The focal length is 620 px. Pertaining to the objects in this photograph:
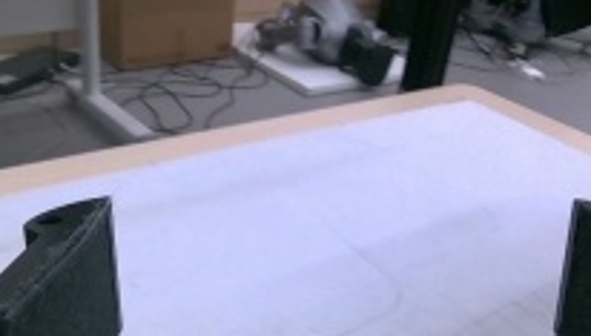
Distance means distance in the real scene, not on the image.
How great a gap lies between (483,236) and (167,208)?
234mm

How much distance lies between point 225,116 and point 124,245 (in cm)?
183.1

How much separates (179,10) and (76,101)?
2.022 feet

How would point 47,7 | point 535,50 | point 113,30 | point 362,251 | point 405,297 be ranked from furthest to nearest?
1. point 535,50
2. point 113,30
3. point 47,7
4. point 362,251
5. point 405,297

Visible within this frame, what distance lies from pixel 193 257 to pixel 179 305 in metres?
0.050

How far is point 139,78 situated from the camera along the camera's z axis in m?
2.428

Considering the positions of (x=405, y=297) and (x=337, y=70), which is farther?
(x=337, y=70)

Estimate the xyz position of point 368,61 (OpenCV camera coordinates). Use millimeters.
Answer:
(293, -425, 2560)

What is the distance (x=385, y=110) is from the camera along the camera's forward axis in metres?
0.701

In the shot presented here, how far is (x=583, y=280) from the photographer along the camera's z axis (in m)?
0.097

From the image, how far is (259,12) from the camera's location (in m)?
3.130

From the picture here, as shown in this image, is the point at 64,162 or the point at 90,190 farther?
the point at 64,162

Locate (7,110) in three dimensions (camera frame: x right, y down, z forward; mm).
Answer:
(-946, -187, 2026)

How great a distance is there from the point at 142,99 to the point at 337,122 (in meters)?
1.748

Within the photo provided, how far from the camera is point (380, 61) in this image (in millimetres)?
2572

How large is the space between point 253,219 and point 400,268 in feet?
0.359

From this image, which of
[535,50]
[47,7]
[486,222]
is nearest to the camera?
[486,222]

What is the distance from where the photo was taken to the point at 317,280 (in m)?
0.394

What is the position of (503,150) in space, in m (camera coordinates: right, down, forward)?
(0.201, -0.016, 0.611)

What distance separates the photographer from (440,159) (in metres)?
0.575

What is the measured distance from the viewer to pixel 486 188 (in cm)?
53.6

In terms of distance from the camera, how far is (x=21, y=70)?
2219 millimetres

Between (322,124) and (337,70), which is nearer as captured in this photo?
(322,124)
